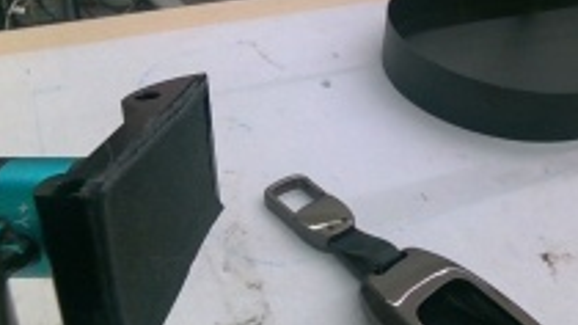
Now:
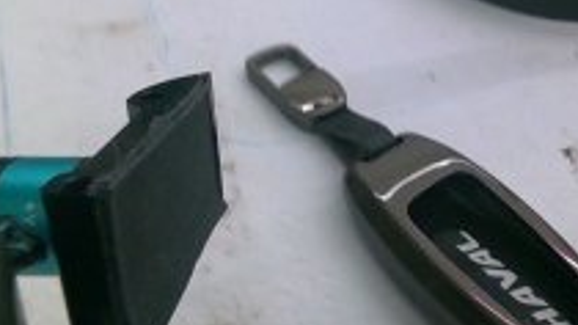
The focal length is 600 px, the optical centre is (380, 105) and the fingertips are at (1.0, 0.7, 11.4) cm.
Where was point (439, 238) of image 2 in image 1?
out of view
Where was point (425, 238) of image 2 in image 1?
out of view
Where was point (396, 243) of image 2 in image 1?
out of view
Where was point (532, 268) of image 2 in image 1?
out of view
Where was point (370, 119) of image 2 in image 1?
[377, 238]
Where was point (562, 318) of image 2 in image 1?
out of view
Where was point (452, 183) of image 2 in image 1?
[451, 289]
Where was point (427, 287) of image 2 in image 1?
out of view
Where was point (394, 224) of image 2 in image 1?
out of view
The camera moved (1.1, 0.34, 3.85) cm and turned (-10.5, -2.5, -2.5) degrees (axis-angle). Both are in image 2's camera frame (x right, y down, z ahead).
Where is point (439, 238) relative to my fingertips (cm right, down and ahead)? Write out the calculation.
Same point in image 1: out of view, so can't triangulate
Depth: about 16.0 cm
Right of the camera = (x - centre x) * depth / focal length = (439 - 380) * 16.0 / 600 = 1.6 cm
Down from the camera = (y - centre y) * depth / focal length = (238 - 105) * 16.0 / 600 = 3.5 cm
Offset = (right, down, depth) - fingertips = (1.6, 3.5, 16.0) - (1.0, 0.7, 11.4) = (0.6, 2.8, 4.6) cm
Would closing now pinch that exact spot? no
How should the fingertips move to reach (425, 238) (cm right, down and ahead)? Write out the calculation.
Same point in image 1: out of view, so can't triangulate
Depth: about 15.9 cm
Right of the camera = (x - centre x) * depth / focal length = (425 - 380) * 15.9 / 600 = 1.2 cm
Down from the camera = (y - centre y) * depth / focal length = (238 - 105) * 15.9 / 600 = 3.5 cm
Offset = (right, down, depth) - fingertips = (1.2, 3.5, 15.9) - (1.0, 0.7, 11.4) = (0.2, 2.8, 4.5) cm
Would closing now pinch that exact spot? no
